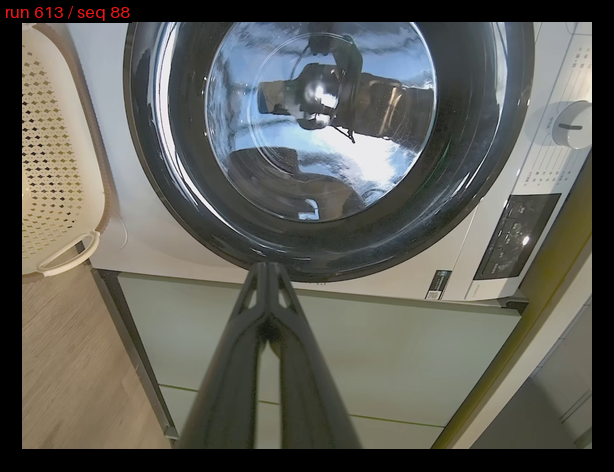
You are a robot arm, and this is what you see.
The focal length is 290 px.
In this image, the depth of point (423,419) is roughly 72.3 centimetres.
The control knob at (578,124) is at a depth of 36.5 centimetres.
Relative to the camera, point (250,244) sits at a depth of 44.9 centimetres.
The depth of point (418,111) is 38.1 centimetres.
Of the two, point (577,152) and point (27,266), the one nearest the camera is point (27,266).
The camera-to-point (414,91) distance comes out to 37.1 centimetres.
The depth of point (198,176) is 40.4 centimetres.
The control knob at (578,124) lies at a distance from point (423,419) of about 67.1 centimetres.
